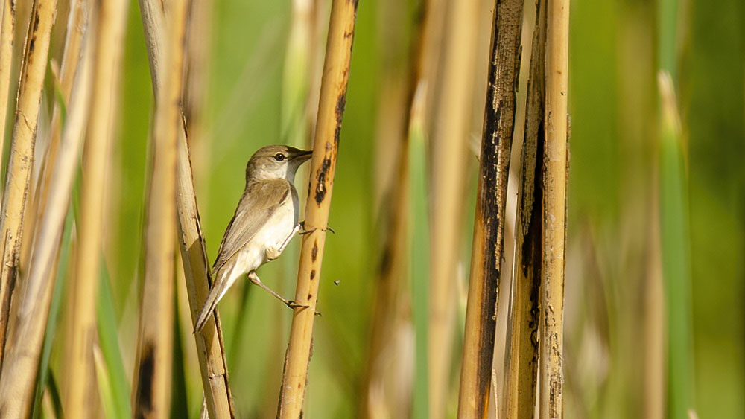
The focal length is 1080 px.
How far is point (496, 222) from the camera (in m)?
0.463
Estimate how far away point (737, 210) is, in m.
0.630
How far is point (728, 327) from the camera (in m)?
0.645
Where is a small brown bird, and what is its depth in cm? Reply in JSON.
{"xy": [258, 222], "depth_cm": 59.5}
